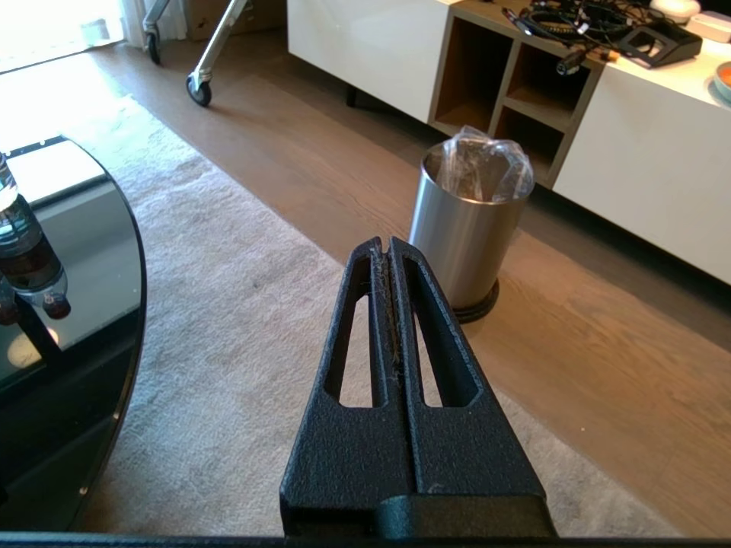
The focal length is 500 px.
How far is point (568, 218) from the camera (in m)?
1.278
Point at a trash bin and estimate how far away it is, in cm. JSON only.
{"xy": [475, 168], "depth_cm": 95.2}
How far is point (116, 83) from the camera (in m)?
1.655
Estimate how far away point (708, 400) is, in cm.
93.5
